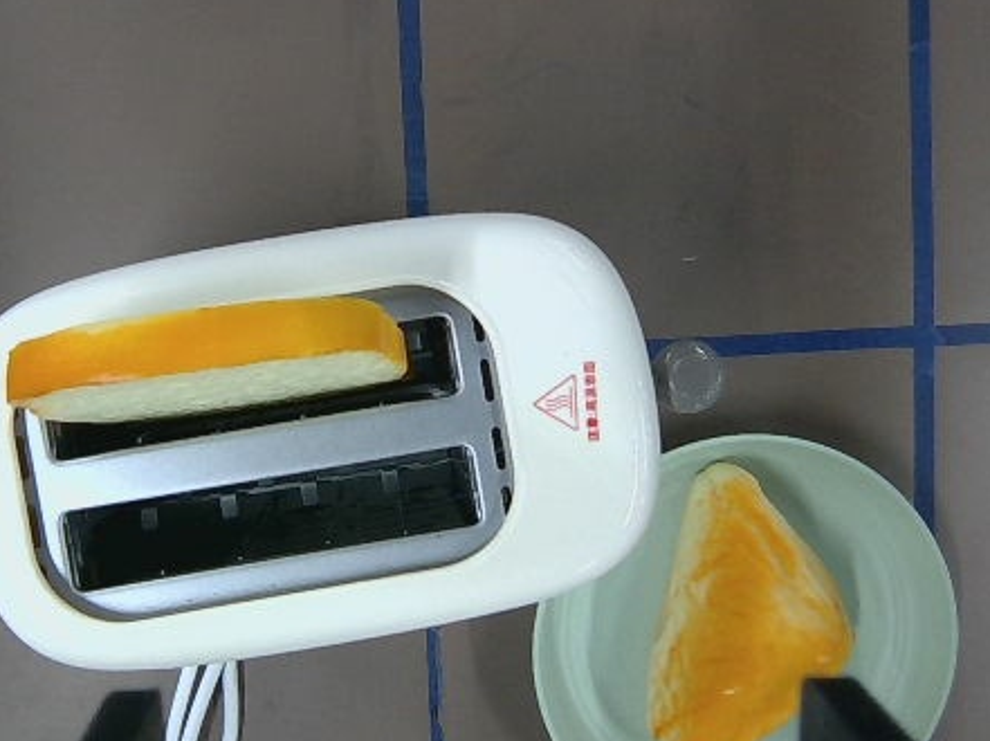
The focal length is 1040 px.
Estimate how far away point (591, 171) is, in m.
0.488
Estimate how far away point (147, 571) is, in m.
0.344
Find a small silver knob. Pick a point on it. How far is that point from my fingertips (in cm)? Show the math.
Where the fingertips would meet: pixel (476, 711), depth ≈ 16.0 cm
Small silver knob: pixel (694, 376), depth ≈ 35.1 cm
Ahead = object depth − fingertip depth = 35.1 − 16.0 = 19.1 cm
Right of the fingertips ≈ 8.7 cm
Down from the fingertips ≈ -4.1 cm
Distance = √(ahead² + right² + down²) = √(19.1² + 8.7² + (-4.1)²) = 21.4 cm
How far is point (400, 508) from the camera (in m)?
0.354
